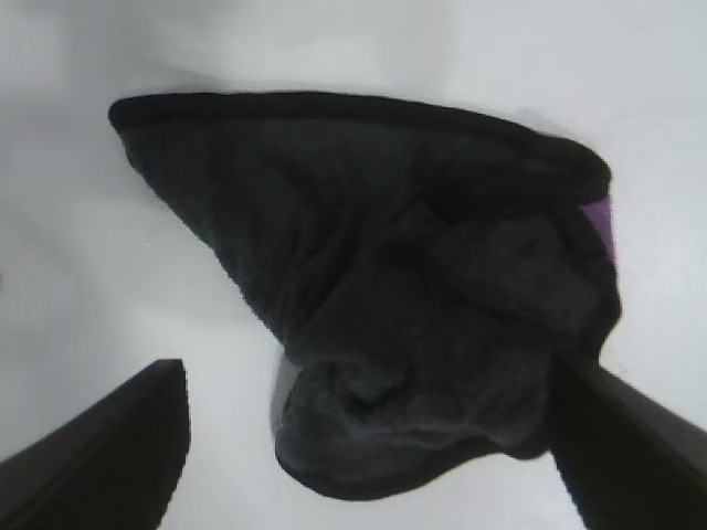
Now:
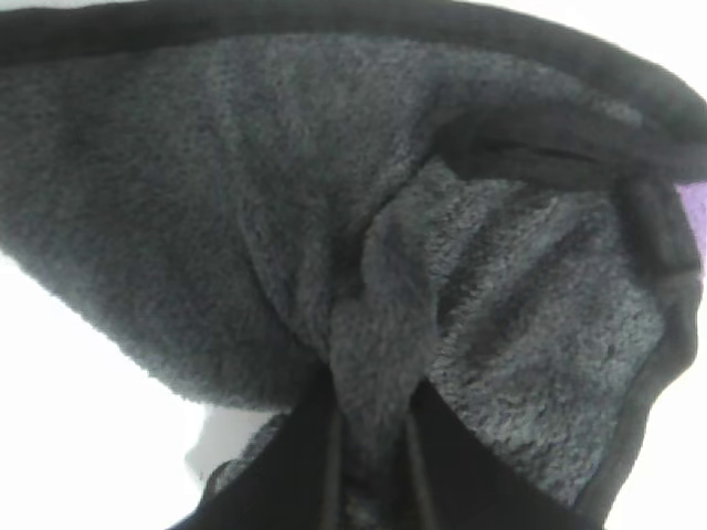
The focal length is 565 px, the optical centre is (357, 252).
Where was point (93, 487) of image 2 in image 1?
[212, 414]
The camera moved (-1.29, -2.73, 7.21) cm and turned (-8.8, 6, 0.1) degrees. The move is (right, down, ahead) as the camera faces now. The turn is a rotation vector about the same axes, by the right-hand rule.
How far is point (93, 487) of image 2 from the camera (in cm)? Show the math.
Same point in image 1: (212, 414)
Lens distortion: small
With the camera's turn undone = (212, 414) rotated by (8.8, -6, -0.1) degrees = (153, 327)
Parallax in y = 327 - 487 = -160 px
Pixels from centre = 327 - 252 = 75 px
Depth = (focal length * move down - pixels from centre * move ahead) / parallax = (565 * (-2.73) - 75 * 7.21) / (-160) = (-1542.45 - 540.75) / (-160) = -2083.2 / (-160) = 13.0 cm
